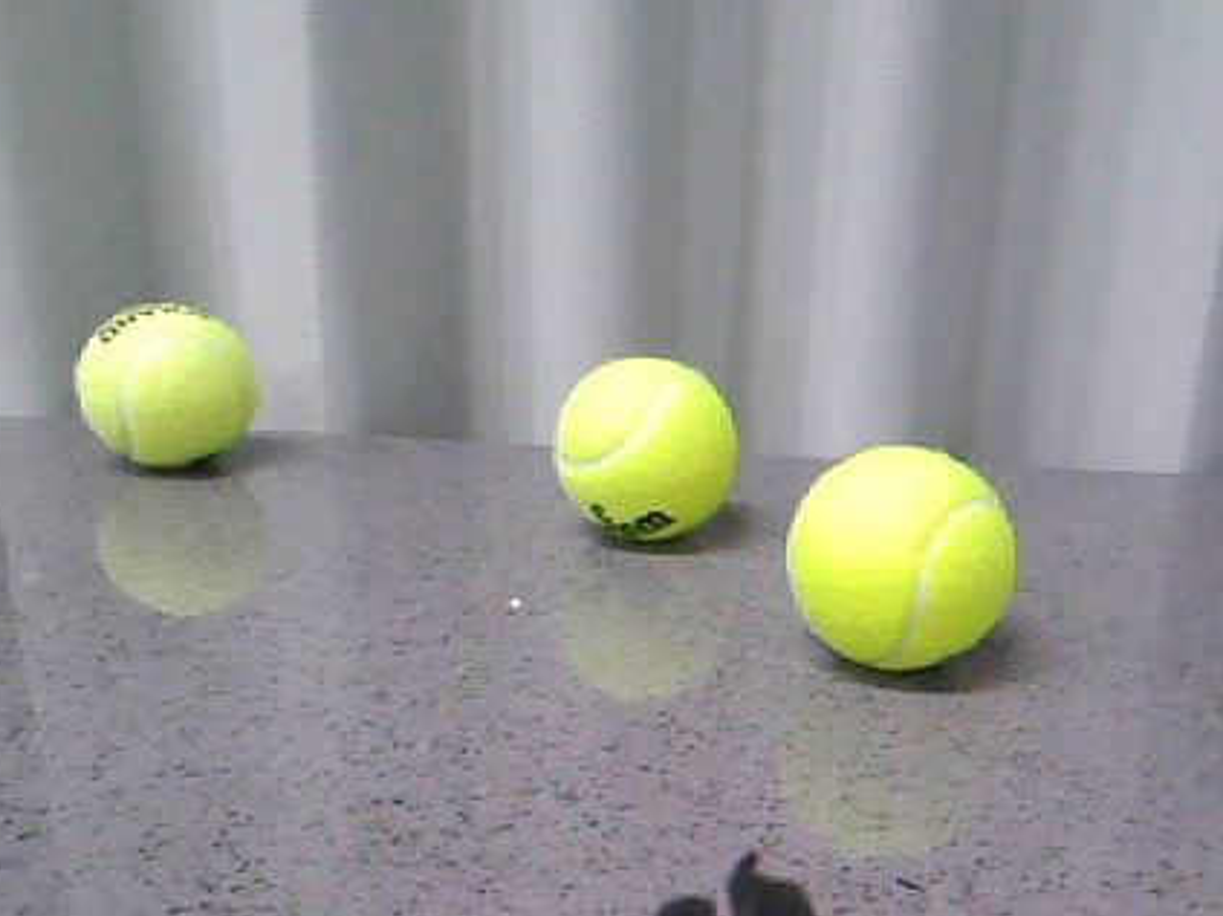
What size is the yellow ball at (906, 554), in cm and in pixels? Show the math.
Real span ≈ 6.4 cm
Endpoints: (795, 596), (1006, 517)
Span in pixels = √((1006 - 795)² + (596 - 517)²) = 225 px
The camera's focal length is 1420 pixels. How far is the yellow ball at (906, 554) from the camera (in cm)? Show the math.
Depth = focal length × real span / span in pixels = 1420 × 6.4 / 225 = 40.4 cm
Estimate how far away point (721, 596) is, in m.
0.479
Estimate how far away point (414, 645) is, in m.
0.429
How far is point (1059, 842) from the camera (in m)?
0.338
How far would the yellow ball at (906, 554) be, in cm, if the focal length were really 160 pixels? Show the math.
Depth = focal length × real span / span in pixels = 160 × 6.4 / 225 = 4.6 cm
